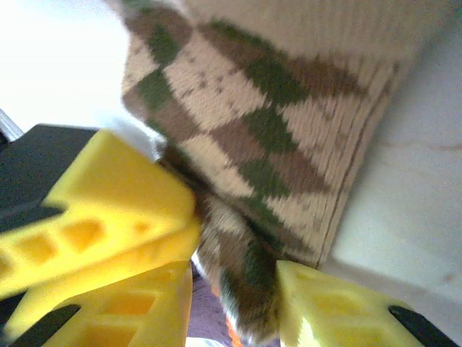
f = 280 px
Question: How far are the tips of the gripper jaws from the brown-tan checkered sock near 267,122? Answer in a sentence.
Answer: The gap is 51 millimeters.

